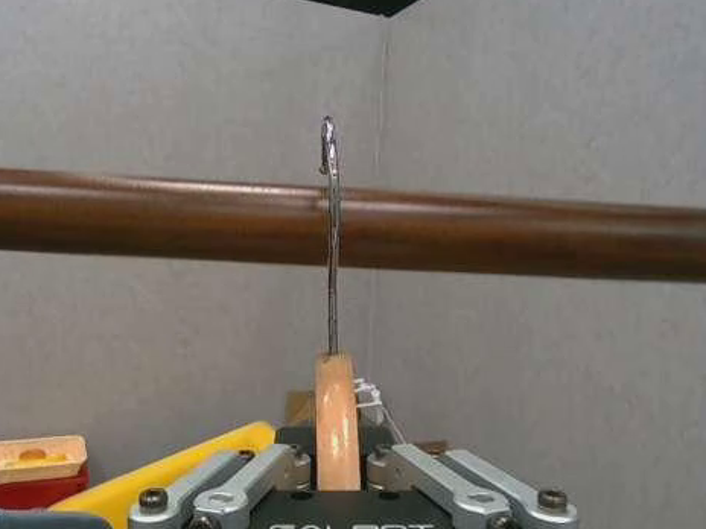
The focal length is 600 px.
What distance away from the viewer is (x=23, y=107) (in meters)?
1.07

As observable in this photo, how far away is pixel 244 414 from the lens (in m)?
1.27

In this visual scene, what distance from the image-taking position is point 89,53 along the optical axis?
3.596 ft

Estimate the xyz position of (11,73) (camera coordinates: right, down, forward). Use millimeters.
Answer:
(-621, -349, 1054)

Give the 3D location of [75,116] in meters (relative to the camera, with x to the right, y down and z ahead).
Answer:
(-0.522, -0.280, 1.098)

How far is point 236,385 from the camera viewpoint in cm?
127.8

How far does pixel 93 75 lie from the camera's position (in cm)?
110.1

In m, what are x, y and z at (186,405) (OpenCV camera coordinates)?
(-0.356, 0.301, 1.235)

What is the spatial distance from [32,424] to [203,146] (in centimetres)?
64.3

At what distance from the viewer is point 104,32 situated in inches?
43.48

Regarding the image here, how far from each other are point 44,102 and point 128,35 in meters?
0.20

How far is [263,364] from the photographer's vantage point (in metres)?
1.30

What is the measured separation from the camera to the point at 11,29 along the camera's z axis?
1046 millimetres

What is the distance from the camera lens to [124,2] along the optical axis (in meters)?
1.11
